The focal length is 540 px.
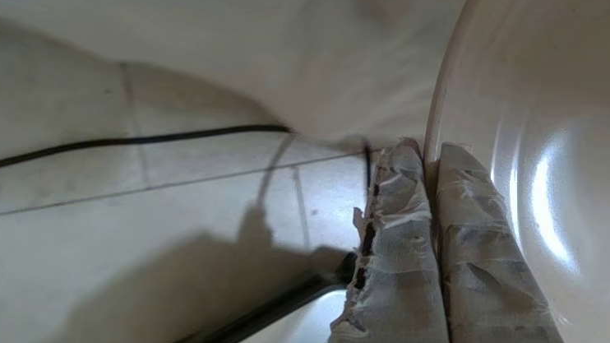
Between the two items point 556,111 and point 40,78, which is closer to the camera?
point 556,111

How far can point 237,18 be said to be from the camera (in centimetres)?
26.1

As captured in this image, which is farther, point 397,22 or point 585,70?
point 397,22

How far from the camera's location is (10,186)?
2.169 feet

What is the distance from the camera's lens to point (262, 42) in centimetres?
27.5

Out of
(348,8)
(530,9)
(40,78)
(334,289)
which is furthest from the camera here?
(40,78)

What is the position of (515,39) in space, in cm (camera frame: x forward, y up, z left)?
(14.1, 3.6, -5.8)

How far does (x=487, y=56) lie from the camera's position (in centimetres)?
13.8

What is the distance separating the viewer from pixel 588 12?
0.480ft

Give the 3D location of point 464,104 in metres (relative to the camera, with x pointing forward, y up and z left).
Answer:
(0.138, 0.018, -0.042)

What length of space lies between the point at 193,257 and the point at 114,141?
0.17 meters

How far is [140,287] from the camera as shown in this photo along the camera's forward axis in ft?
2.31

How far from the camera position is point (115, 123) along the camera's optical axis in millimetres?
680

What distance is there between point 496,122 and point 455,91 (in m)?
0.02

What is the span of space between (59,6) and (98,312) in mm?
503

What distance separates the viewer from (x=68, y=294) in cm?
68.6

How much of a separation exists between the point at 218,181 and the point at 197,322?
0.19m

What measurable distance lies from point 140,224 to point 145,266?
53mm

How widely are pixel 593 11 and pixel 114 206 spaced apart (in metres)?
0.63

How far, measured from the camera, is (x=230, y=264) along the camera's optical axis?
2.401 ft

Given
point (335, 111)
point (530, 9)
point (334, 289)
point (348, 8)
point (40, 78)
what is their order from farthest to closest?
1. point (40, 78)
2. point (334, 289)
3. point (335, 111)
4. point (348, 8)
5. point (530, 9)

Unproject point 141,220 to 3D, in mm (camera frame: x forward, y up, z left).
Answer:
(699, -61, 198)

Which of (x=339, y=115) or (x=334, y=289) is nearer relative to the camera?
(x=339, y=115)
